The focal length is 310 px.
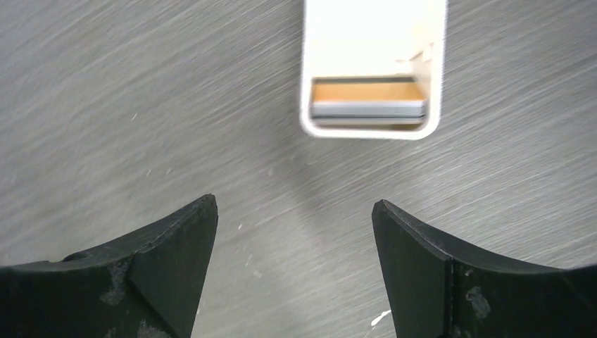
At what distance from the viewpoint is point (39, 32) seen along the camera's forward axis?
12.13 inches

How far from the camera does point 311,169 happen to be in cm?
29.3

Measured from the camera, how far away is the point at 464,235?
0.285m

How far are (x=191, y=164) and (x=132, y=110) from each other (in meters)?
0.081

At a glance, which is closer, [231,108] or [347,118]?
[347,118]

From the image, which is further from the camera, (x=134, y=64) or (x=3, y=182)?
(x=3, y=182)

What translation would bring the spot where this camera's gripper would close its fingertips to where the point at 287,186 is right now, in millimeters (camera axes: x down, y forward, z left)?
(-1, 147, 9)

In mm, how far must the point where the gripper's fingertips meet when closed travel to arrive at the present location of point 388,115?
123

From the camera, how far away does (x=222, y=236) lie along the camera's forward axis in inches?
12.09

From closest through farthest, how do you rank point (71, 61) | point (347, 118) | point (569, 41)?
point (347, 118), point (569, 41), point (71, 61)

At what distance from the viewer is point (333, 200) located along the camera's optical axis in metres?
0.294

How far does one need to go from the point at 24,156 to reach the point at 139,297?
1.160 feet

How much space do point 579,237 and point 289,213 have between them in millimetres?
267

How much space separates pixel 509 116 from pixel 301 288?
253 mm

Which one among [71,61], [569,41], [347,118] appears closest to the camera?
[347,118]

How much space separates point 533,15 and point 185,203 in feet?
1.198

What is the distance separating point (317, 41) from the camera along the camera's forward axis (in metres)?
0.279

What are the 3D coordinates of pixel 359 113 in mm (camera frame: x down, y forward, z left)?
(-43, 233, -45)

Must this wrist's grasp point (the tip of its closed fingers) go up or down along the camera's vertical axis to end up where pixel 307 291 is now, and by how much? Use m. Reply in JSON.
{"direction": "down", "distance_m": 0.104}

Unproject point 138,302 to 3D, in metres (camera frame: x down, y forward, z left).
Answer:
(0.034, 0.077, 0.041)

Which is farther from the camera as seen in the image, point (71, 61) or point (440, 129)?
point (71, 61)

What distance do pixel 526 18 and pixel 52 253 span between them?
52.2 cm

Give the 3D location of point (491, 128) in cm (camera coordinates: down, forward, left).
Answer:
(-3.8, 27.5, -17.4)

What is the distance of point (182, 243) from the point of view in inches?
4.15

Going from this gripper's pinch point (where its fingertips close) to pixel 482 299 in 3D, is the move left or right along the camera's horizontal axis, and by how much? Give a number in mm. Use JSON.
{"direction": "right", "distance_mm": 40}

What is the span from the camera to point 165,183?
0.308m

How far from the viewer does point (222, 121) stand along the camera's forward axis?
0.298 m
